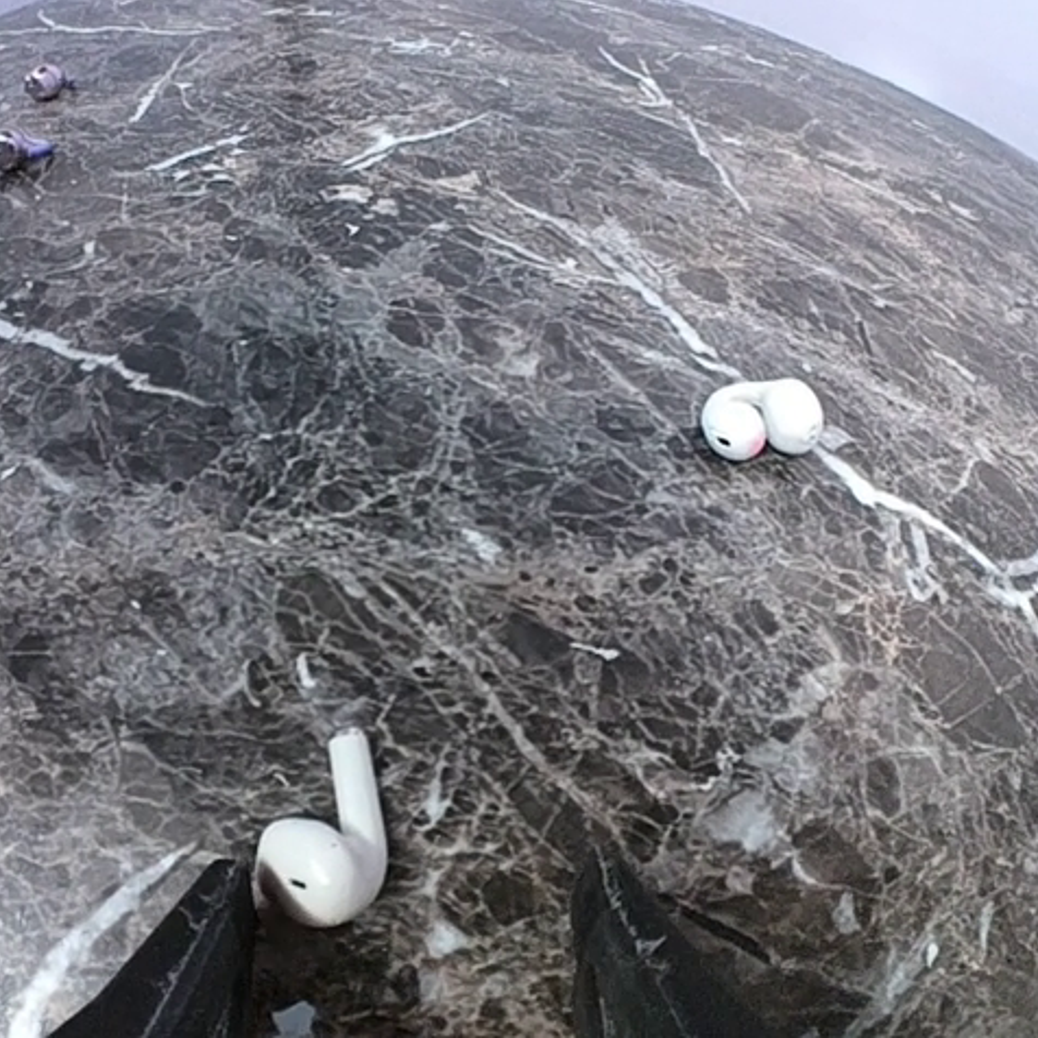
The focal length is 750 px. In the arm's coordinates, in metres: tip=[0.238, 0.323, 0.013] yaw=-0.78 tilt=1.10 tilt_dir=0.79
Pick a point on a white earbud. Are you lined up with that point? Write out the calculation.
White earbud: at (323, 873)
Where the gripper would land, going straight down: (412, 903)
Offset right in the image ≈ -0.013 m
Offset up in the image ≈ 0.003 m
Image right, in the arm's axes = (cos(yaw), sin(yaw)) = (cos(-0.78), sin(-0.78)) = (0.711, -0.703)
Image up, in the arm's axes = (-sin(yaw), cos(yaw)) = (0.703, 0.711)
Move = offset right × image right + offset up × image up = -0.013 × (0.711, -0.703) + 0.003 × (0.703, 0.711) = (-0.007, 0.011) m
Target = tip + move = (0.238, 0.323) + (-0.007, 0.011) = (0.231, 0.334) m
Length of the move = √((-0.007)² + 0.011²) = 0.013 m
Lined up (within 0.02 m)? 0.013 < 0.02, so yes
